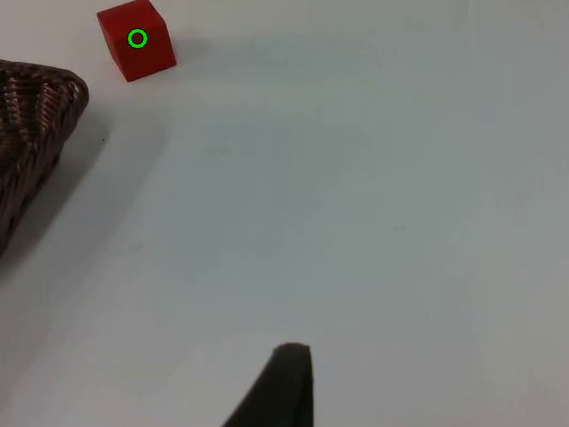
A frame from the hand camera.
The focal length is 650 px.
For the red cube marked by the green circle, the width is 5.3 centimeters.
